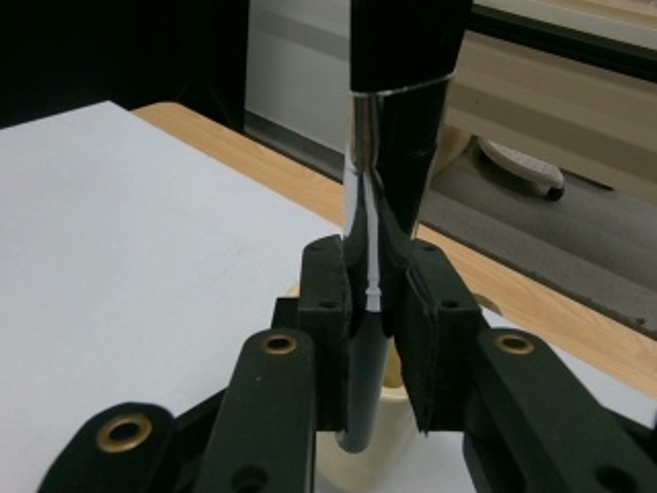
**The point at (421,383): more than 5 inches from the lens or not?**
no

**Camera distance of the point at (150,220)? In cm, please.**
It's about 42.7 centimeters away.

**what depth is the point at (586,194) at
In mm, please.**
I'd say 1888 millimeters.

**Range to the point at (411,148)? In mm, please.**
Maybe 71 millimeters.

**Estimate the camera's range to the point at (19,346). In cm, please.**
Maybe 30.5 centimeters.

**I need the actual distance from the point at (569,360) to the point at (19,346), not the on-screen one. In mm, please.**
Estimated: 406 millimeters.

